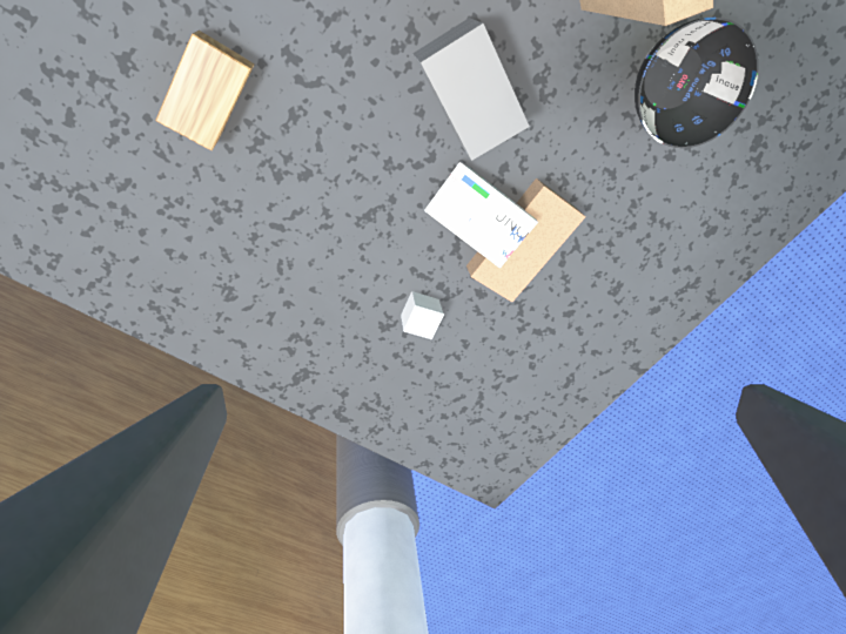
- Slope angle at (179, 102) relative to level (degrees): 0
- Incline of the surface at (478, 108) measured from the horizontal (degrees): 0
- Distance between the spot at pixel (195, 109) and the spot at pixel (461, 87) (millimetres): 175
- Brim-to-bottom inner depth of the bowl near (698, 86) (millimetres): 35
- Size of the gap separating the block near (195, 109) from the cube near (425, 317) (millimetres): 191
